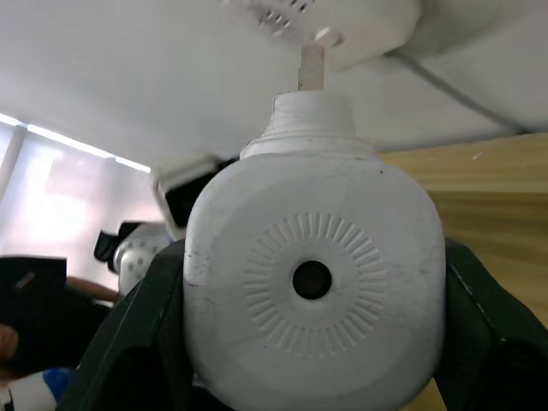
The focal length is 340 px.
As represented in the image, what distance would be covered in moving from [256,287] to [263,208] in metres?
0.02

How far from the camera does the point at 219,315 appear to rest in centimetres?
7.0

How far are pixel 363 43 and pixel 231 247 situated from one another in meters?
0.20

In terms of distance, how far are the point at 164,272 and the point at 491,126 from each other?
0.36m

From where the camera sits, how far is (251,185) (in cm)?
7.2

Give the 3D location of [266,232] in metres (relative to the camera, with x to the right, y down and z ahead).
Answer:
(-0.002, 0.006, 0.071)

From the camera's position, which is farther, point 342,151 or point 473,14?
point 473,14

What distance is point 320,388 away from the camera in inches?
2.69

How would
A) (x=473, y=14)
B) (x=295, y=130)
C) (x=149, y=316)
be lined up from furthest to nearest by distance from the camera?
1. (x=473, y=14)
2. (x=295, y=130)
3. (x=149, y=316)

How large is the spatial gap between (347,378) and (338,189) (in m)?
0.04

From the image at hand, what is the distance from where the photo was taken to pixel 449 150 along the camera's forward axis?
0.37 m

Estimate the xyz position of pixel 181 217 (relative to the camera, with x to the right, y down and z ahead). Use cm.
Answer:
(-6.6, 0.8, 23.8)

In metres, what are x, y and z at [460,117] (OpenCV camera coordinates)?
(0.184, -0.088, 0.328)

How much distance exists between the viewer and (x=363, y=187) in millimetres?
71

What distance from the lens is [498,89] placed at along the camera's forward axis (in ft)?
0.87

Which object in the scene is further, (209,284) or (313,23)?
(313,23)

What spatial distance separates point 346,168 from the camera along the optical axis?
72mm

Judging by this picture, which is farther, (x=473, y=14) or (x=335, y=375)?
(x=473, y=14)

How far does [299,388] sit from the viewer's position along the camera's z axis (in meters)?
0.07

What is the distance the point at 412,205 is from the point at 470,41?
0.21 m

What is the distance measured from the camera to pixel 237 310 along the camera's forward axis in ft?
0.23

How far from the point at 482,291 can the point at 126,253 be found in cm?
31.7

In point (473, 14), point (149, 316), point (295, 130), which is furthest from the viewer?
point (473, 14)
